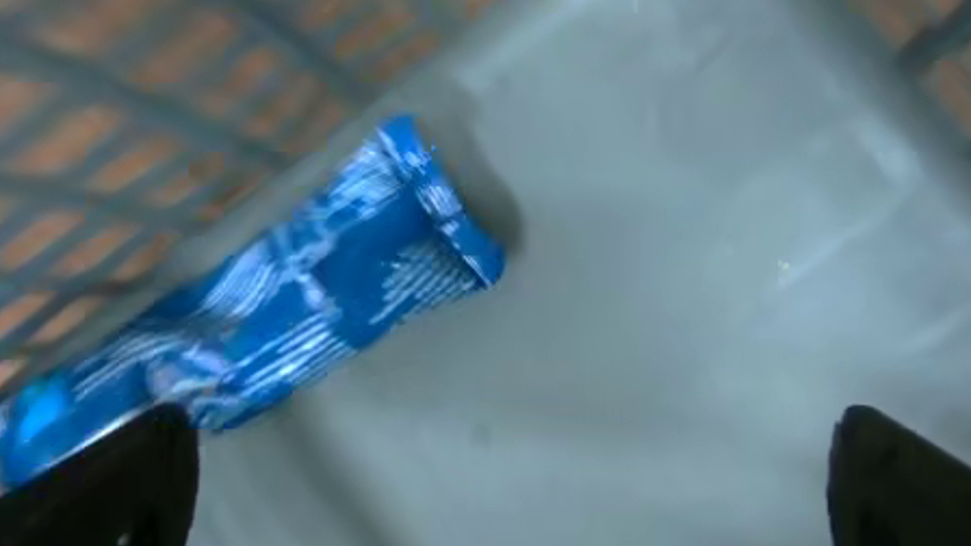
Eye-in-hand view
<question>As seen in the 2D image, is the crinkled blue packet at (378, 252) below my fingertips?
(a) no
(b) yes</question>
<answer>(a) no</answer>
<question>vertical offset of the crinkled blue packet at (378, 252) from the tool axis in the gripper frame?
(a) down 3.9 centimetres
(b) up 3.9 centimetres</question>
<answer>(a) down 3.9 centimetres</answer>
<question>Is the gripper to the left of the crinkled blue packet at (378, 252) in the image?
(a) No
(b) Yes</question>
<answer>(a) No</answer>
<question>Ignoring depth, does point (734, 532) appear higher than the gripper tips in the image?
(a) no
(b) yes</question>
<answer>(a) no</answer>
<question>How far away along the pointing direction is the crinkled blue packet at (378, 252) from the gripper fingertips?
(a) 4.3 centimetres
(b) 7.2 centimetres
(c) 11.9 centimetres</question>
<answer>(c) 11.9 centimetres</answer>
